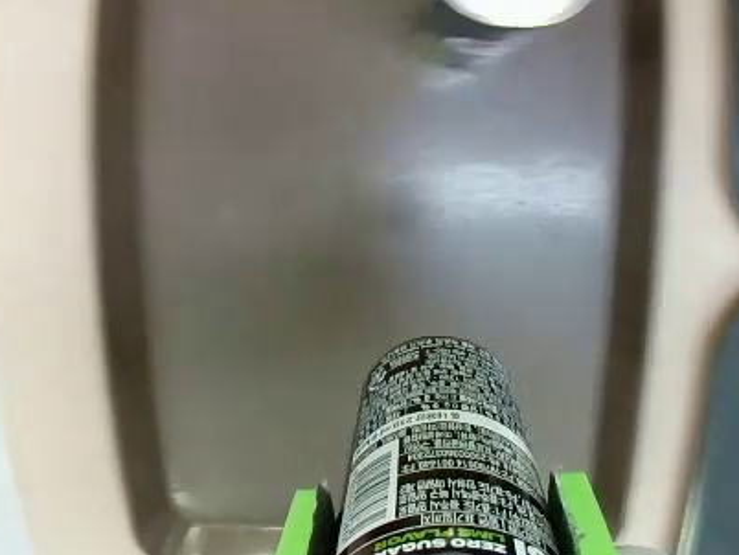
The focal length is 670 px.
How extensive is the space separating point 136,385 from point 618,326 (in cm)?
26.7

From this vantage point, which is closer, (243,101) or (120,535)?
(243,101)

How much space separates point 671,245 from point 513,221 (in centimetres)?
9.2

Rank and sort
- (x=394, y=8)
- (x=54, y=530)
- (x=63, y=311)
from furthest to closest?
(x=54, y=530)
(x=63, y=311)
(x=394, y=8)

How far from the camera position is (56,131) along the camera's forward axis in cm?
33.3

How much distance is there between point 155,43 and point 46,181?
0.10 m

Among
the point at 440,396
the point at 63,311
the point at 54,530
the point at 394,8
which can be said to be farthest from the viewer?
the point at 54,530

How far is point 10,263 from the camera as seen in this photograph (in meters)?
0.35

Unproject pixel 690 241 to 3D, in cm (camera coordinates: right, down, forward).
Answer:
(17.7, -2.2, 34.1)

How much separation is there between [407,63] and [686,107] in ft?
0.50

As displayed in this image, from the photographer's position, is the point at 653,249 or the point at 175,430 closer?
the point at 653,249

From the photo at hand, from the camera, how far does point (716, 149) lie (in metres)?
0.33

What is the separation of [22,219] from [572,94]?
0.31 m

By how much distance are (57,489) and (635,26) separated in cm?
43.4

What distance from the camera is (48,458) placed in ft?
1.23

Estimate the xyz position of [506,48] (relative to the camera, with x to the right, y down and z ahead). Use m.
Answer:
(0.068, -0.117, 0.320)

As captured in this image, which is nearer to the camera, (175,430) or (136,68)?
(136,68)

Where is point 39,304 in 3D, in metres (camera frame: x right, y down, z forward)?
(-0.191, 0.013, 0.354)

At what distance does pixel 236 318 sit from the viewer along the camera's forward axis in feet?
1.15

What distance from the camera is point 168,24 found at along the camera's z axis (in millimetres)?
321

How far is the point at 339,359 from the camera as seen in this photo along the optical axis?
13.96 inches

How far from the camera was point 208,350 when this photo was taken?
1.167 ft

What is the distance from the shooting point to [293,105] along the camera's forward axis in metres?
0.33
